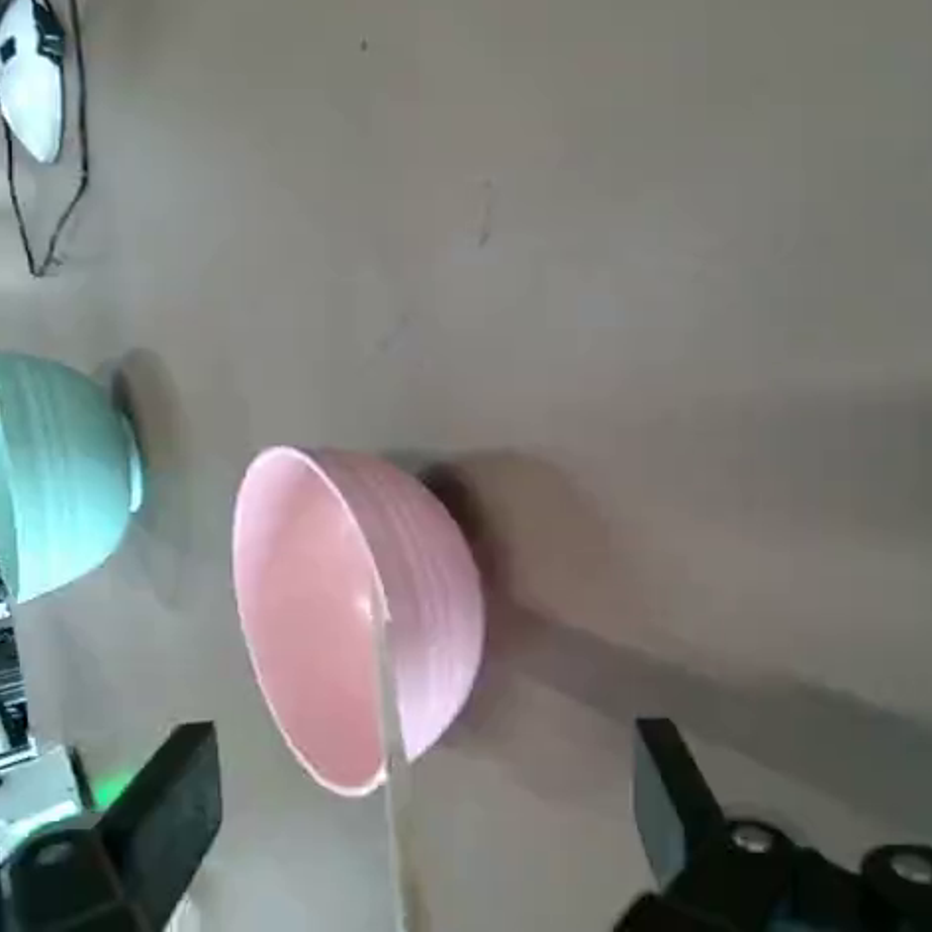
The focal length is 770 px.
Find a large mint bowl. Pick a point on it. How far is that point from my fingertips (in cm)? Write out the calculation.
Where the fingertips would meet: pixel (431, 729), depth: about 15.6 cm
Large mint bowl: pixel (60, 462), depth: about 53.6 cm
Forward = object depth - fingertip depth = 53.6 - 15.6 = 38.0 cm
Right of the fingertips: about -28.2 cm
Down from the fingertips: about -5.4 cm
Straight-line distance = sqrt(forward^2 + right^2 + down^2) = sqrt(38.0^2 + (-28.2)^2 + (-5.4)^2) = 47.6 cm
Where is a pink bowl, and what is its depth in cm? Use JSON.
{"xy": [388, 570], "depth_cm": 21.7}
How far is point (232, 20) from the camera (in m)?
0.373
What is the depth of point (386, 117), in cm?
28.1
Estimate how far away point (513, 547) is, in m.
0.256
